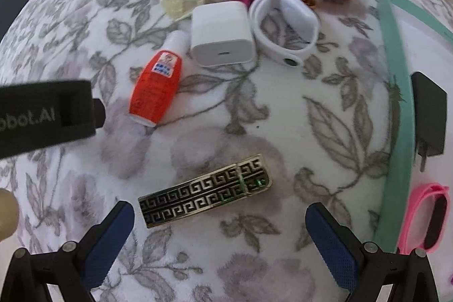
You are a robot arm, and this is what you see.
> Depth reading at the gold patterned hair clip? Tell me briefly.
Close to 11.4 cm.
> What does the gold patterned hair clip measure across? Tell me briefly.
My estimate is 1.9 cm.
